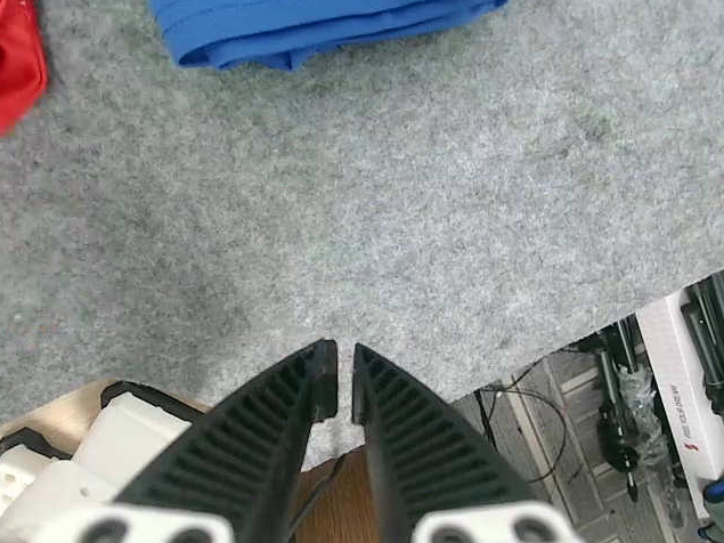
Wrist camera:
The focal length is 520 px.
(1) Out of the blue shirt located at column 315, row 26 and the point at column 482, row 63, which one is the farther away?
Solution: point at column 482, row 63
(2) Out of the point at column 56, row 126 and the point at column 130, row 395, which one is the farther away?
Solution: point at column 130, row 395
(3) Out of the point at column 205, row 152 and the point at column 640, row 153, which one is the farther away?
Solution: point at column 640, row 153
(4) Out of the point at column 577, row 503 and the point at column 336, row 53, which one is the farther away?
Solution: point at column 577, row 503
(5) How much distance lies between the blue shirt located at column 315, row 26 and the point at column 130, row 395, point to point, in centimetres? Just the number.
Solution: 18.3
(6) The point at column 205, row 152 to the point at column 640, row 153, how far, in centimetres? Just the number.
Solution: 20.9
